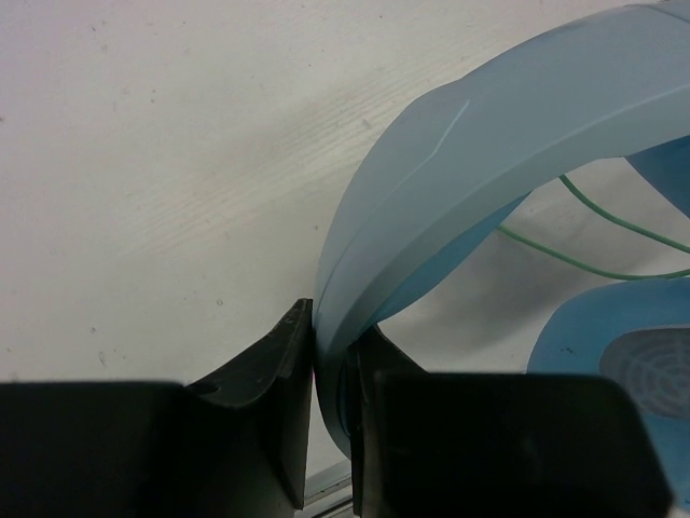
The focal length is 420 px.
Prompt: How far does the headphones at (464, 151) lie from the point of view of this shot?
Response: Around 75 millimeters.

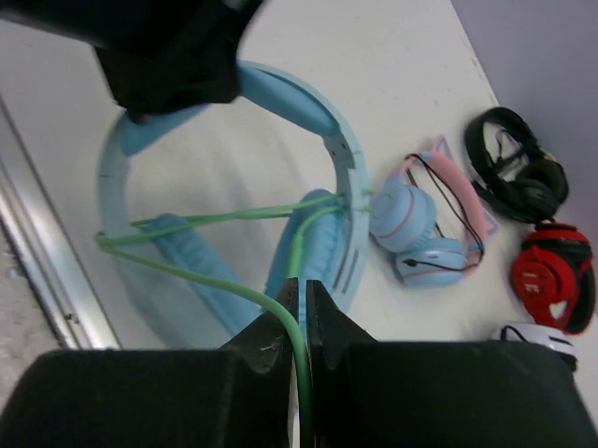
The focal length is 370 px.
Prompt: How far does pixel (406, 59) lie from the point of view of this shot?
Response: Around 567 millimeters.

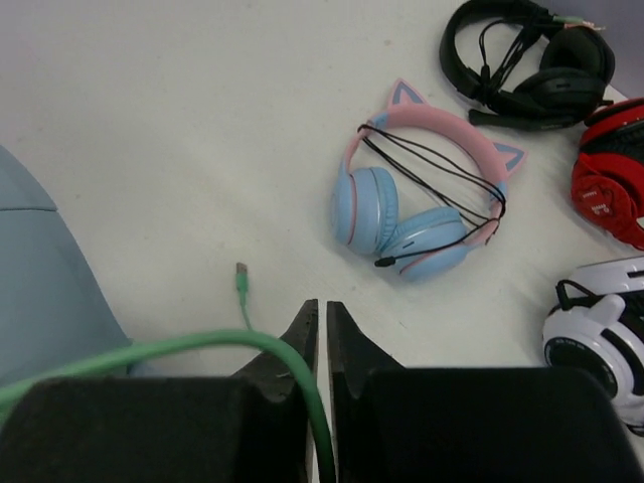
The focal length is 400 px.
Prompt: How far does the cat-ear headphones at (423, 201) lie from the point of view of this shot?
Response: Around 438 millimeters.

